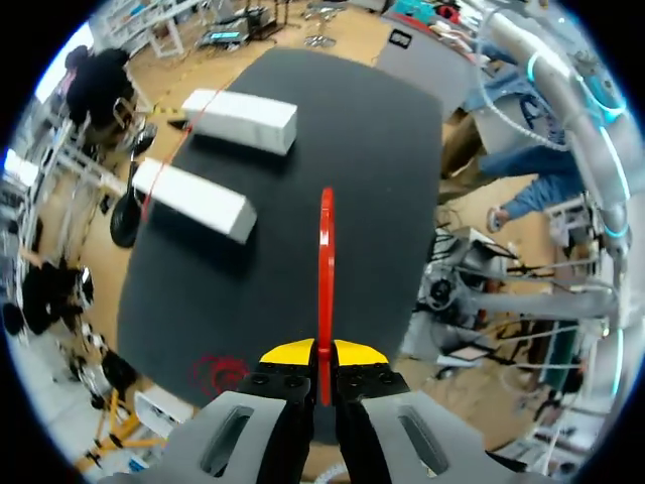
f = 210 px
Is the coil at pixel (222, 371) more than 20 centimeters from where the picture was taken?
Yes

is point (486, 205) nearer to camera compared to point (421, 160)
No

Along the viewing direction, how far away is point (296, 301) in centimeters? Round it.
42 centimeters

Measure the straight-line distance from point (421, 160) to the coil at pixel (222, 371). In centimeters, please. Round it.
72 centimeters

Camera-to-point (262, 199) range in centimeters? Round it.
43 centimeters

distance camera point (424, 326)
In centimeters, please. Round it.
111 centimeters

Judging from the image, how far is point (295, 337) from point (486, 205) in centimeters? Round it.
194 centimeters

